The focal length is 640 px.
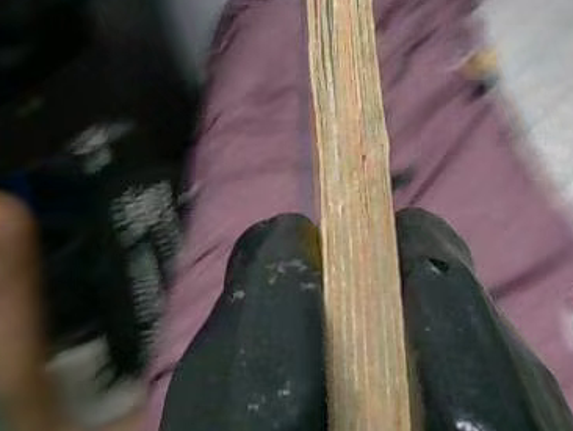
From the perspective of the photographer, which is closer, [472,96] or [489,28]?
[472,96]

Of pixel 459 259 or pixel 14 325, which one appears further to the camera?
pixel 14 325

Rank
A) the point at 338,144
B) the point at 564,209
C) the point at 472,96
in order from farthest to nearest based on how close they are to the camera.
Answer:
the point at 472,96
the point at 564,209
the point at 338,144

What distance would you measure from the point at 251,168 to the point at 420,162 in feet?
0.75

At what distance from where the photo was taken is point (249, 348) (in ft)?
0.21

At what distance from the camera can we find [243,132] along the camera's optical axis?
0.91m

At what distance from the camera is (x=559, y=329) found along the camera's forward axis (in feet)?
1.63

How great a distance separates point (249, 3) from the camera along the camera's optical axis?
3.943 ft

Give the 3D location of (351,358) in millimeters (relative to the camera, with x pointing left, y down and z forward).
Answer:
(-7, 15, 69)

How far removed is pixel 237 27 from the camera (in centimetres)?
117.0

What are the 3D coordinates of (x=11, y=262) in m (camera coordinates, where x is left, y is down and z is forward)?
(0.369, 0.063, 0.865)

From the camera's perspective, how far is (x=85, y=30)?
0.98 m

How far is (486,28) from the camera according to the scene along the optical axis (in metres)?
1.04

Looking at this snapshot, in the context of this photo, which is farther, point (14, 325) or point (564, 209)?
point (14, 325)

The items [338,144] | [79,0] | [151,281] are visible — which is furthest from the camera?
[151,281]

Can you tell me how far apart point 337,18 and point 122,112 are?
102.8cm

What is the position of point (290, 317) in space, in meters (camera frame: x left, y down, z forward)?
(0.000, 0.011, 0.068)

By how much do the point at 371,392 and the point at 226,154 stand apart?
832mm

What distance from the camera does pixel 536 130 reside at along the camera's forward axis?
0.76m

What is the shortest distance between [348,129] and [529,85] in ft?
2.78

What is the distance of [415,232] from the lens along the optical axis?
0.271 feet

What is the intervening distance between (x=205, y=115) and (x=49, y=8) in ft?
0.91
